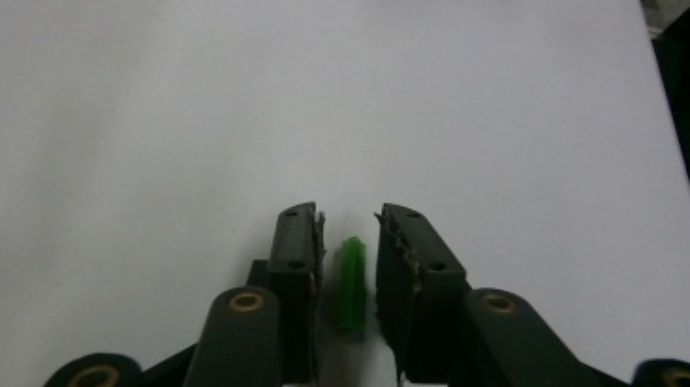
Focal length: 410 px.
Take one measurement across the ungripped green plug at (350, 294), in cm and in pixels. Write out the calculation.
True size ~ 2.6 cm
Edge pixels: (350, 237), (350, 331)
Size in pixels = 331 - 237 = 94 px
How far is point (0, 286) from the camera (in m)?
0.101
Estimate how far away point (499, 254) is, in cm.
12.5
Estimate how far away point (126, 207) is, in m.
0.114
